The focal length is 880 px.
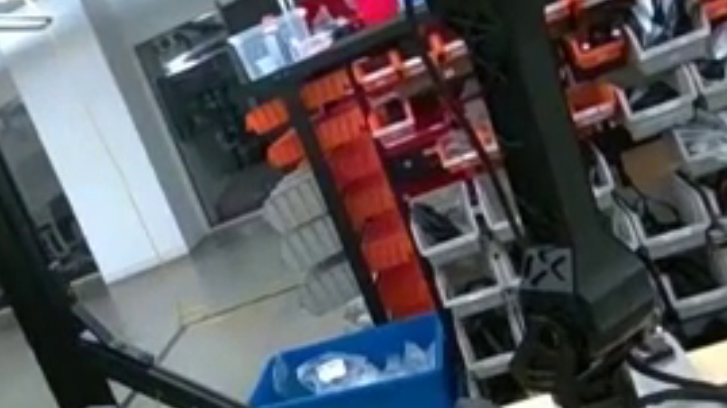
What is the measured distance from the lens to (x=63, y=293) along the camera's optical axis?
64.0 centimetres

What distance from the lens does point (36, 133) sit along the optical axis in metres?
5.268

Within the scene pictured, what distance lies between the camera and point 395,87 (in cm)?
242.1

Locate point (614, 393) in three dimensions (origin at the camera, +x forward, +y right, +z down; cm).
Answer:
(65.2, 17.4, 13.6)

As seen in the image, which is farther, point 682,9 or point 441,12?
point 682,9

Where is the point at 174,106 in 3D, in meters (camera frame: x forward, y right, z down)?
(5.318, -1.174, -0.599)

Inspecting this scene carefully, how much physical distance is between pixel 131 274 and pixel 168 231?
14.97 inches

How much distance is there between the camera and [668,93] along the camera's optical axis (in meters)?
2.181

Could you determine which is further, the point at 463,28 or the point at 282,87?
the point at 282,87

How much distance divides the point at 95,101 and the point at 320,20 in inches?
115.61

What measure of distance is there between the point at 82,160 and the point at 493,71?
5.079 meters

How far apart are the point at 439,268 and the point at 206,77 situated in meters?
3.296

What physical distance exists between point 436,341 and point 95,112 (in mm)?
3537

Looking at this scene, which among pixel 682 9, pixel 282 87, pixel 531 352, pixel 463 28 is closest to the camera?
pixel 463 28

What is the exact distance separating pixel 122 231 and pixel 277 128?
2832 millimetres

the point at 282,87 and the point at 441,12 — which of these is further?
the point at 282,87

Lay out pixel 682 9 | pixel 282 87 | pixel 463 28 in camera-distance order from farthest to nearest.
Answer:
pixel 282 87
pixel 682 9
pixel 463 28

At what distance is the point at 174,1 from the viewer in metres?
5.245

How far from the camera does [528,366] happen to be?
2.165 feet

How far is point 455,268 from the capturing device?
93.35 inches

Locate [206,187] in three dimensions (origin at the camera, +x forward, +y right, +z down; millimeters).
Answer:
(5380, -986, -101)

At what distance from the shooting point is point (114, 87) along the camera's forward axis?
17.375 feet

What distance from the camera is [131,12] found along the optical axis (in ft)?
17.175
